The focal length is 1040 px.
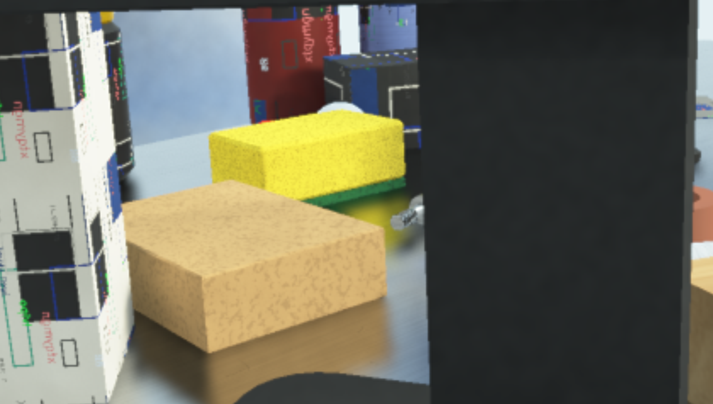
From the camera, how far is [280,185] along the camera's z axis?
22.06 inches

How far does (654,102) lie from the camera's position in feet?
0.687

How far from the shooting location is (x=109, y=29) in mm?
636

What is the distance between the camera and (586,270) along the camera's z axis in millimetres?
224

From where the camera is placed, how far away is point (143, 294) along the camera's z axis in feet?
1.400

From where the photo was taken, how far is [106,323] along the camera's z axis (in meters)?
0.357

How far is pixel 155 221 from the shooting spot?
45.6cm

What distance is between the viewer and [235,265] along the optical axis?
1.287 feet

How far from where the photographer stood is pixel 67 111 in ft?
1.068
